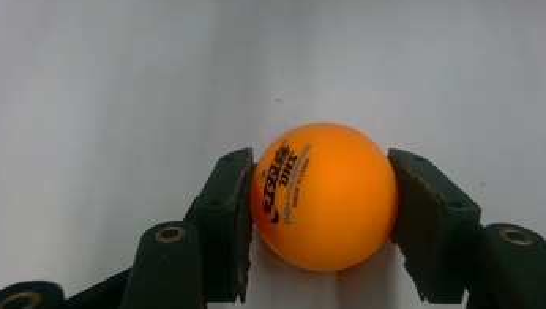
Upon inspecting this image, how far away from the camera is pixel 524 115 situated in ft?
0.399

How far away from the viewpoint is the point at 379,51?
0.138 m

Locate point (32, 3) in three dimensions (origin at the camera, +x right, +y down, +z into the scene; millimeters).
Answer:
(-112, -71, 165)

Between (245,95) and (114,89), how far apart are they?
55mm

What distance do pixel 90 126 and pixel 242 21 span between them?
2.99 inches

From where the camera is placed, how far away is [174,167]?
12.8 centimetres

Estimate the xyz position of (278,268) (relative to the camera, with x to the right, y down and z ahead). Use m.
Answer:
(0.002, 0.037, 0.111)

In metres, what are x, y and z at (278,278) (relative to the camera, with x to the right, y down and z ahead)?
(0.002, 0.040, 0.110)

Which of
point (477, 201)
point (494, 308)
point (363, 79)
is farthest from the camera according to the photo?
point (363, 79)

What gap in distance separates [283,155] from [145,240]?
3.2 cm

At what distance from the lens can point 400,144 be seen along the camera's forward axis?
0.123 m

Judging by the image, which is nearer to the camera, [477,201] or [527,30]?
[477,201]

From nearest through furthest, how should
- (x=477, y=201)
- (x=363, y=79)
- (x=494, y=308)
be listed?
(x=494, y=308), (x=477, y=201), (x=363, y=79)

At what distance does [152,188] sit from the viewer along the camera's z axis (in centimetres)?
12.6

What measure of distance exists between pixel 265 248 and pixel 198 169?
0.039m

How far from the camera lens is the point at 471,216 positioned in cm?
6.4

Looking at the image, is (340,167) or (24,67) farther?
(24,67)

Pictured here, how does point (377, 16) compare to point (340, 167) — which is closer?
point (340, 167)

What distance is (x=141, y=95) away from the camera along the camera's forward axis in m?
0.141

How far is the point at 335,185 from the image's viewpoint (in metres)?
0.068

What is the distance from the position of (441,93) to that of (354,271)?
75 millimetres

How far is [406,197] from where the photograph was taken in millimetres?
80
